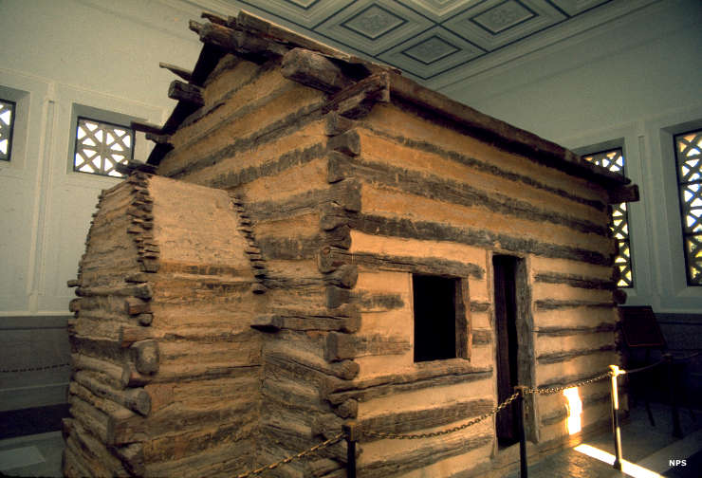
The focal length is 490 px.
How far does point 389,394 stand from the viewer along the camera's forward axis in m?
4.43

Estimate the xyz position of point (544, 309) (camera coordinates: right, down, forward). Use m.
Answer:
(2.52, 0.92, 6.36)

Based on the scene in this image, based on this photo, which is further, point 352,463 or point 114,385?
point 114,385

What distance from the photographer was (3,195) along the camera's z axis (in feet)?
23.9

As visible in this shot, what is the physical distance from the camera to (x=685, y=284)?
8.74m

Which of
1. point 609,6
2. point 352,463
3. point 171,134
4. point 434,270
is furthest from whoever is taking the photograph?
point 609,6

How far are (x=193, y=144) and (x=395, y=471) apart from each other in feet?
16.2

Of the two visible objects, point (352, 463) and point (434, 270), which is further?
point (434, 270)

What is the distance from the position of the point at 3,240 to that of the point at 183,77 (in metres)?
3.68

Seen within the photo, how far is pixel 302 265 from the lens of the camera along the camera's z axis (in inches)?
181

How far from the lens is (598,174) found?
7.27 metres

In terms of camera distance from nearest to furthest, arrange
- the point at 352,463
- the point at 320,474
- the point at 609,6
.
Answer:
the point at 352,463, the point at 320,474, the point at 609,6

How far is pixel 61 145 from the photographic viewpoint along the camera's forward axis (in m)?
7.83

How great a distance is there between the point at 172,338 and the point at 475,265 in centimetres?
325

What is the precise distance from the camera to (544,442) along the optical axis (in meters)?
6.05

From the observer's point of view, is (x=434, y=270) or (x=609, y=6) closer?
(x=434, y=270)

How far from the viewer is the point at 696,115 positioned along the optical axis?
28.3ft

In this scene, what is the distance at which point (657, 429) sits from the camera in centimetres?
708

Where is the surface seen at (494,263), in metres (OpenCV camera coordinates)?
(1.86, 0.31, 6.32)

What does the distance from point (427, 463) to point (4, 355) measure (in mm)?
6142

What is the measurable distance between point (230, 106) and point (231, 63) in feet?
1.86

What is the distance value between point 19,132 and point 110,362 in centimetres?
517

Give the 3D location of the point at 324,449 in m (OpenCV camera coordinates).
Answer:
(-0.22, 1.79, 4.15)
